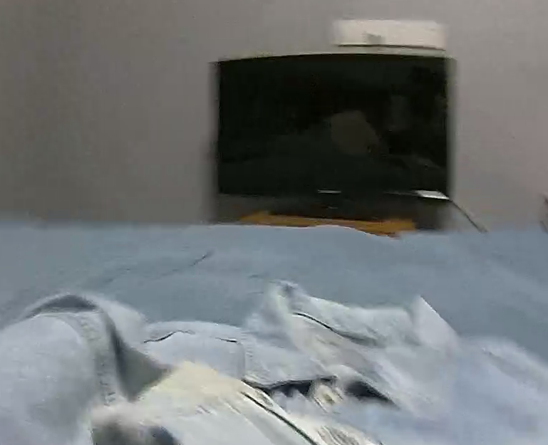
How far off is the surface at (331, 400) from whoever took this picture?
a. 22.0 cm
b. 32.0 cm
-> b
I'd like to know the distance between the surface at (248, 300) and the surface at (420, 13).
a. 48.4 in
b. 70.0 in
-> b
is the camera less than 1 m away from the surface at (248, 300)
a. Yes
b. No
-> a
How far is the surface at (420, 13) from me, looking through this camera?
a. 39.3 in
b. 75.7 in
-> b
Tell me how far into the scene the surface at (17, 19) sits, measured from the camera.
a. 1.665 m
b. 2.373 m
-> b
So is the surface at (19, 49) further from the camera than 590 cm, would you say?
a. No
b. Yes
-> a
